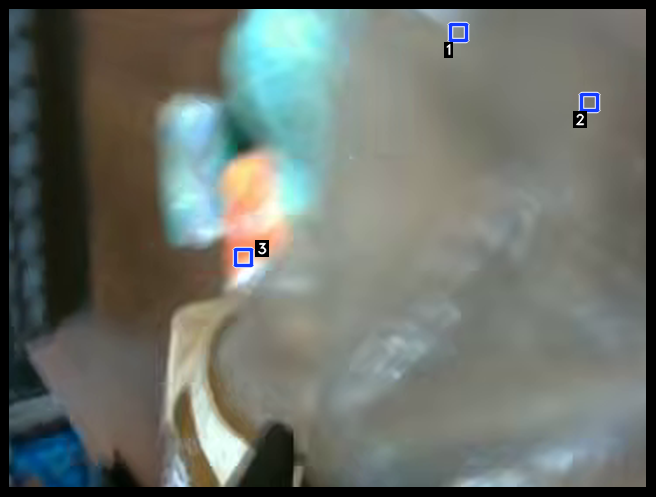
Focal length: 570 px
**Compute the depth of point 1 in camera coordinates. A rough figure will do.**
Point 1 appears at a camera distance of 8 inches.

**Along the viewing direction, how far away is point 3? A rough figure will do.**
In this image, the depth of point 3 is roughly 11 inches.

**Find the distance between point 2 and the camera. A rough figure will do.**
The camera is separated from point 2 by 7 inches.

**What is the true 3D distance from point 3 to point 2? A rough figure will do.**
In the real scene, point 3 and point 2 are separated by 7 inches, point to point.

